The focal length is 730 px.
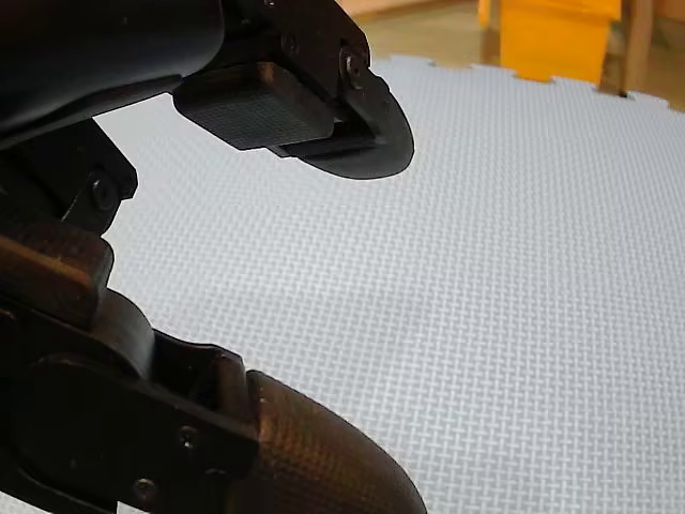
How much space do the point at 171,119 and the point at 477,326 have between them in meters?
0.231

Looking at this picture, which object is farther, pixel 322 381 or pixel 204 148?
pixel 204 148

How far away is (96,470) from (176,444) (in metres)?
0.011

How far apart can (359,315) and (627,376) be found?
0.374 feet

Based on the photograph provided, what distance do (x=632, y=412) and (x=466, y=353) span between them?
0.237 ft

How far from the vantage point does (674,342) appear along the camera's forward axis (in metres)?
0.264

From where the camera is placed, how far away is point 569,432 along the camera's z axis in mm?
240

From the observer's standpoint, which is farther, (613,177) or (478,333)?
(613,177)

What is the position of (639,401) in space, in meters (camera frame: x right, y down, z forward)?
(0.134, 0.041, 0.245)

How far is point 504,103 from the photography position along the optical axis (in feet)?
1.332

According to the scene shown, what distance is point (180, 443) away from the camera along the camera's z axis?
0.084 metres

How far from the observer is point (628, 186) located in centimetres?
34.2

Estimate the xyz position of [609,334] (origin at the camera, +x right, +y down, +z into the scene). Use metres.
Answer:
(0.131, 0.017, 0.271)

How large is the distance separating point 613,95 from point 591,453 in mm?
282

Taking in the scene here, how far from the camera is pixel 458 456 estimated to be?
238 millimetres

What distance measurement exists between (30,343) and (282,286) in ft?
0.747

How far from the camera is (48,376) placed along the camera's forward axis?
8.0cm

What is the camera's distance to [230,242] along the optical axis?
0.329m

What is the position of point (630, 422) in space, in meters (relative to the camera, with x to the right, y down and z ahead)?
(0.128, 0.048, 0.239)

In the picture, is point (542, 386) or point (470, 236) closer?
point (542, 386)

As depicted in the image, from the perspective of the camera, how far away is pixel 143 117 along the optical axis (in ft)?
1.387
